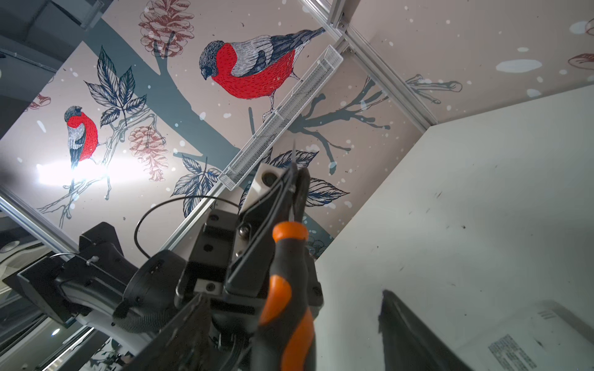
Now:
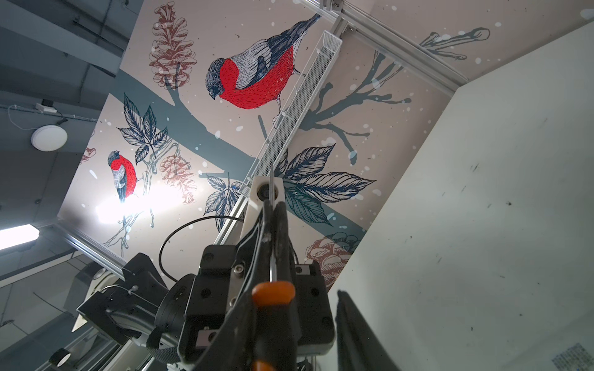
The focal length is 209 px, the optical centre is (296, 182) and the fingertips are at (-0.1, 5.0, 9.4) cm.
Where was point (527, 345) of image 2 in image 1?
[469, 337]
